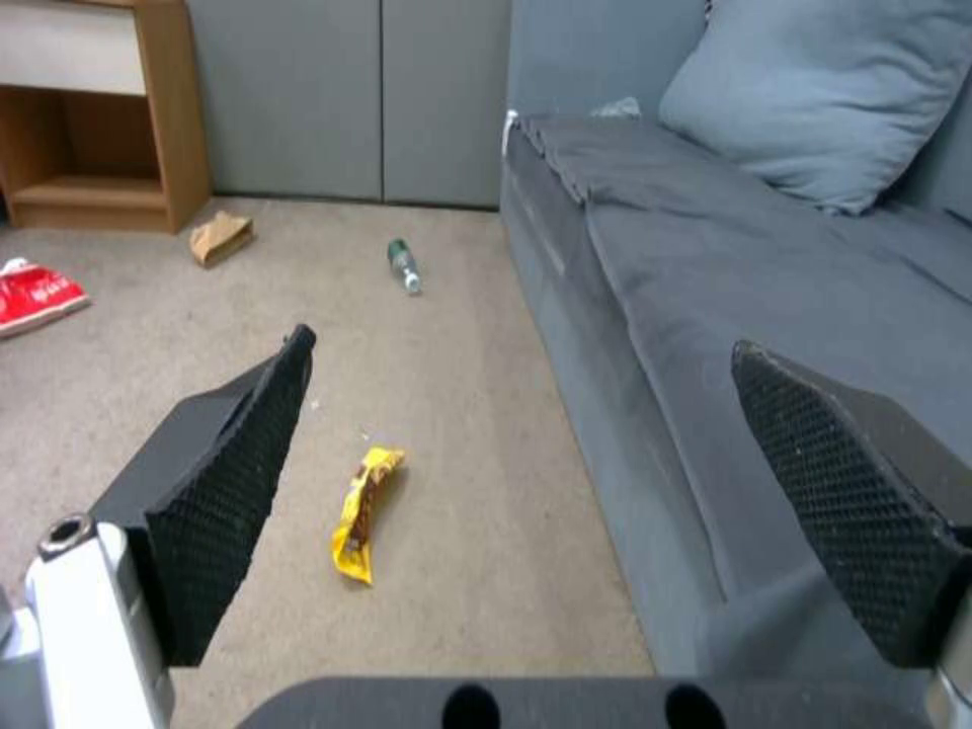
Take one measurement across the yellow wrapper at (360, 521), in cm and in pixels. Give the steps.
True span ≈ 17.2 cm
Edges: (347, 575), (380, 447)
Span in the image = √((380 − 347)² + (575 − 447)²) = 132 px
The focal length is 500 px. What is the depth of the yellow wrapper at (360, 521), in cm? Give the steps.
Distance from the camera = focal length × true span ÷ span in the image = 500 × 17.2 ÷ 132 = 65.2 cm
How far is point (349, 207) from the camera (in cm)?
159.6
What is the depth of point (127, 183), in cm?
135.0
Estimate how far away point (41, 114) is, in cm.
130.4
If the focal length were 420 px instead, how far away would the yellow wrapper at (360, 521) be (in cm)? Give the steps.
Distance from the camera = focal length × true span ÷ span in the image = 420 × 17.2 ÷ 132 = 54.7 cm
